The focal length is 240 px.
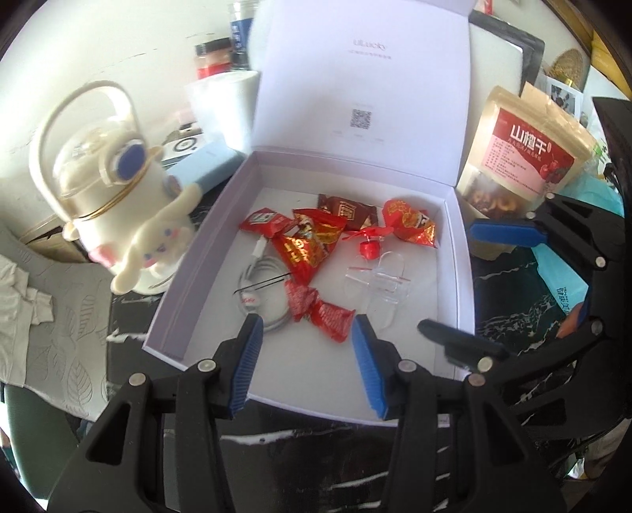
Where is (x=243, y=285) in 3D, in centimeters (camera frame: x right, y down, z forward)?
(-5.5, 2.7, 20.1)

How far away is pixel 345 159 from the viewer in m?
0.23

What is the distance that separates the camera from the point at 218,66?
274 millimetres

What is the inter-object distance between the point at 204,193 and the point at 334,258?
7.23 inches

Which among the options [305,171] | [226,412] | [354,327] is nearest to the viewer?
[226,412]

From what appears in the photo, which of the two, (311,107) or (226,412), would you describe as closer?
(226,412)

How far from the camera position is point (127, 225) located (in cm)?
13.3

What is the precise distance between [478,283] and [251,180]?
0.910ft

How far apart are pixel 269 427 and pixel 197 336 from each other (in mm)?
99

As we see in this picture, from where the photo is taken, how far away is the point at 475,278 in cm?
22.2

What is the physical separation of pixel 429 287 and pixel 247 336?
187 mm

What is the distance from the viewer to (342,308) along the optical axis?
19.8 centimetres

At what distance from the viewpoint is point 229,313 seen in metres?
0.20

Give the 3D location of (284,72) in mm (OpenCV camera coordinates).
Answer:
(-25, -191, 203)

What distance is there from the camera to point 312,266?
210 mm

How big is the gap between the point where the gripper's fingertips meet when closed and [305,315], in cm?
6.8

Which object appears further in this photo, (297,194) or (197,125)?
(197,125)

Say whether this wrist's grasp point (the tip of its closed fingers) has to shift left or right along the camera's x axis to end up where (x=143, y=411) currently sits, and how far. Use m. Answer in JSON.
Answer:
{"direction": "left", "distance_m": 0.049}

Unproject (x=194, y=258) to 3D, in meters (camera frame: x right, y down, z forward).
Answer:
(-0.092, 0.004, 0.182)

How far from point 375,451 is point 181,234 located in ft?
0.76

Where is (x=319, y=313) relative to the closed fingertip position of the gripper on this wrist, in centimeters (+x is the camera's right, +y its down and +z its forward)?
(0.9, 1.3, 5.8)

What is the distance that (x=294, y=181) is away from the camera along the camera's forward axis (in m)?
0.27

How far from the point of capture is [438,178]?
218mm

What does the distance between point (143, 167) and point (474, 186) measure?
0.954 ft

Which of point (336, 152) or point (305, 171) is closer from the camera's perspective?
point (336, 152)

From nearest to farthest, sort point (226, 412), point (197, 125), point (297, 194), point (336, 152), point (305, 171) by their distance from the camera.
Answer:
point (226, 412)
point (336, 152)
point (305, 171)
point (297, 194)
point (197, 125)

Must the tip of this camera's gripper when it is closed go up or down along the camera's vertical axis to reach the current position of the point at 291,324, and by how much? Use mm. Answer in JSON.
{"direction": "down", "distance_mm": 25}
